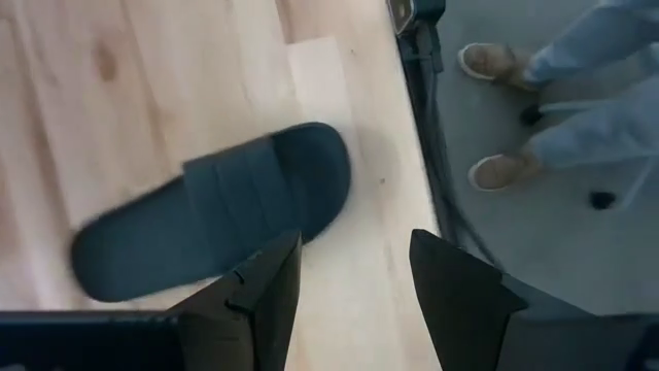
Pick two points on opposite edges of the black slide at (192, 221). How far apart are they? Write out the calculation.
True size ≈ 24.1 cm
Opposite edges: (73, 268), (348, 162)
Size in the image = sqrt((348 - 73)^2 + (268 - 162)^2) = 295 px
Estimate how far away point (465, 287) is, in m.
0.072
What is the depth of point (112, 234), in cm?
27.1
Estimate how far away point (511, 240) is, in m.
1.187
